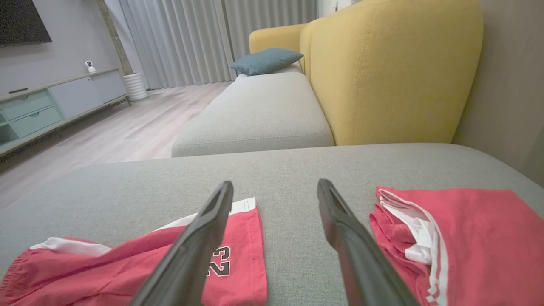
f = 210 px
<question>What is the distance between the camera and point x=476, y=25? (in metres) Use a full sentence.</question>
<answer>Relative to the camera, point x=476, y=25 sits at a depth of 0.427m.</answer>
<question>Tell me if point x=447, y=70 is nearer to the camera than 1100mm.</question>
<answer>Yes</answer>
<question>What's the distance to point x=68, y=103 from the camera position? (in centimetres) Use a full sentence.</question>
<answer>Point x=68, y=103 appears at a camera distance of 200.3cm.</answer>
